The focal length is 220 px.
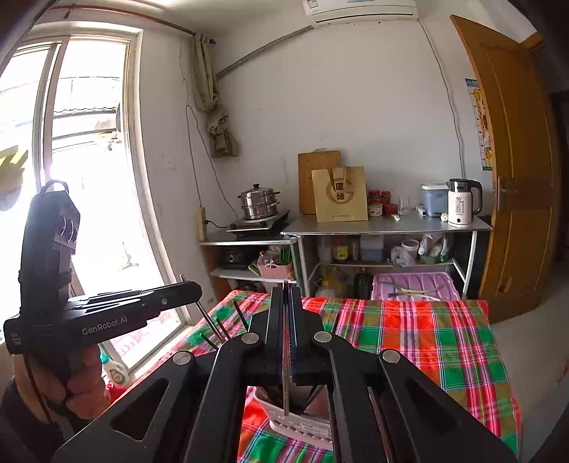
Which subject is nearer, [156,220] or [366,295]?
[156,220]

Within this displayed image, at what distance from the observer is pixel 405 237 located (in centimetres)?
138.4

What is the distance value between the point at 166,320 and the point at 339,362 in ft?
6.11

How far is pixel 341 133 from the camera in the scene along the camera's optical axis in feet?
4.44

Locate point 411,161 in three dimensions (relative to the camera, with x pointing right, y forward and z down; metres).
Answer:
(0.863, 1.219, -0.520)

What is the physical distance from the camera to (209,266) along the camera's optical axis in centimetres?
158.6

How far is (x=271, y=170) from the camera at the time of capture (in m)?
1.63

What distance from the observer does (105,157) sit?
2080 millimetres

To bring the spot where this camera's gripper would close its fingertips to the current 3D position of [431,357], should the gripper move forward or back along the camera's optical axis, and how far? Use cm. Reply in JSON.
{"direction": "forward", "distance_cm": 18.7}

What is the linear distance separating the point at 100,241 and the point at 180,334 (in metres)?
1.94

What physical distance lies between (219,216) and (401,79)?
1.72m

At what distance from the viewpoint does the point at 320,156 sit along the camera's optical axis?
1.44 m

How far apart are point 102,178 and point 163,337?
6.342 ft

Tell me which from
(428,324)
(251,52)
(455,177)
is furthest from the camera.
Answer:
(251,52)

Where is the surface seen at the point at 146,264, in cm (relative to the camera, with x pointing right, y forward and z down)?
(-95.8, 132.2, 17.5)

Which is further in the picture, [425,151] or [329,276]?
[329,276]

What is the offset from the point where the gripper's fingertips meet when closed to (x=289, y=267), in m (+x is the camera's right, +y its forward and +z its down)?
(0.037, 1.171, 0.131)

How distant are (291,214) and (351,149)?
65.9cm

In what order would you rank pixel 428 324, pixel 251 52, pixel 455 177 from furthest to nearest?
pixel 251 52
pixel 455 177
pixel 428 324

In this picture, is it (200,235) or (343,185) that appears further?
(200,235)

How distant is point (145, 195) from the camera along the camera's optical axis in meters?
1.16

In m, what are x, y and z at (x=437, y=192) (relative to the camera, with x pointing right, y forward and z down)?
(0.904, 1.030, -0.271)

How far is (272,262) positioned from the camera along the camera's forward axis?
1342 mm

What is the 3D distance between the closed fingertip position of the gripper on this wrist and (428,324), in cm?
46.9

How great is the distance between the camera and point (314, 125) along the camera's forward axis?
4.608ft

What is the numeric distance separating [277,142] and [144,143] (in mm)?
956

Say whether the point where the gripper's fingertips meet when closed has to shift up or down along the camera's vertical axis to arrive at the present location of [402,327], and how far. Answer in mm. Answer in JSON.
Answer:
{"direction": "down", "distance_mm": 169}
